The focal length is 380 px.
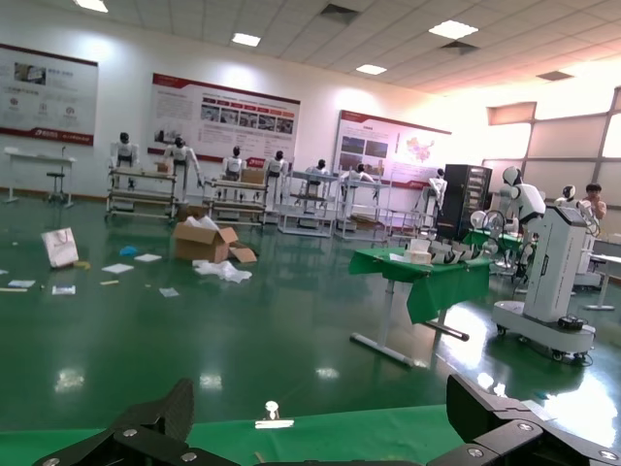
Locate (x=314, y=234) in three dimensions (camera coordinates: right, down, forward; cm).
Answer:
(13.0, 6.1, 723.9)

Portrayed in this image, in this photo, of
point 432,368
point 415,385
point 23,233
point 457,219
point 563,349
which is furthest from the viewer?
point 457,219

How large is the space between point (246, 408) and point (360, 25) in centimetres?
584.2

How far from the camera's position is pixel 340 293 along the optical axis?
4.016 m

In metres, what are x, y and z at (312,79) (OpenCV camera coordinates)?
(0.108, -3.320, 8.296)

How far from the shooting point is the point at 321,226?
7.990 meters

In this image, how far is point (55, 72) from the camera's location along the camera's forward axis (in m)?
6.894

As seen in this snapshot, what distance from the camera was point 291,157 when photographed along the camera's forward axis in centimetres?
840.8

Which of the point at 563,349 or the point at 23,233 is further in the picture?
the point at 23,233

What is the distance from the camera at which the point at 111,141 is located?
288.72 inches

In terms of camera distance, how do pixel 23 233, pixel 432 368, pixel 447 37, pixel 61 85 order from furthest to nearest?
pixel 61 85
pixel 447 37
pixel 23 233
pixel 432 368

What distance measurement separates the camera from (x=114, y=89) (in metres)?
7.217

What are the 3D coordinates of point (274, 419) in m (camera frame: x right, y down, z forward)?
(-0.068, 0.380, 0.764)

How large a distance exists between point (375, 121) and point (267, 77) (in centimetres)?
259.3

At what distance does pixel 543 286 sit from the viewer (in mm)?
3156

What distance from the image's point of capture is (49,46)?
22.329 feet

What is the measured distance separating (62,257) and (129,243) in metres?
1.263

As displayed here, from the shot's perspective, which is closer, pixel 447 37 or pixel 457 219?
pixel 447 37

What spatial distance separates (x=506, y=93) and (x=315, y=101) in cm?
426.2

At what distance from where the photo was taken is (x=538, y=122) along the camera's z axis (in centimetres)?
821.7

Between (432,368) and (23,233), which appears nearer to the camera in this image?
(432,368)

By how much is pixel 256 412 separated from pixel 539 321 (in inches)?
98.26

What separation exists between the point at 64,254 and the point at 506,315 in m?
4.128
